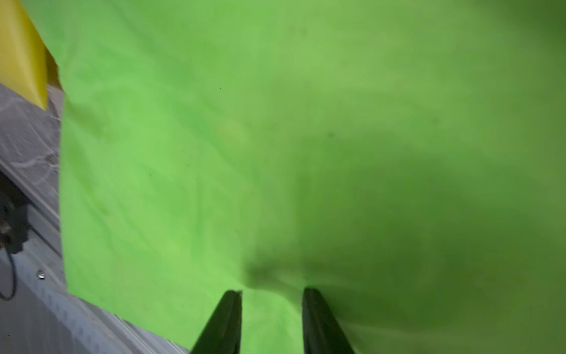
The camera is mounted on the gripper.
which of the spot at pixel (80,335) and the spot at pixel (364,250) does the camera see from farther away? spot at pixel (80,335)
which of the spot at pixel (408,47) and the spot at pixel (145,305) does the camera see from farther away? spot at pixel (145,305)
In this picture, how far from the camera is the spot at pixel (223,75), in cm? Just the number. 7.8
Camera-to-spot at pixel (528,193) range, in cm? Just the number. 6.4
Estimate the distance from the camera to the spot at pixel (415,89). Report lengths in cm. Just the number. 6.3
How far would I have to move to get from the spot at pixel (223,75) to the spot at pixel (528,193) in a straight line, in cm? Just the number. 8.7
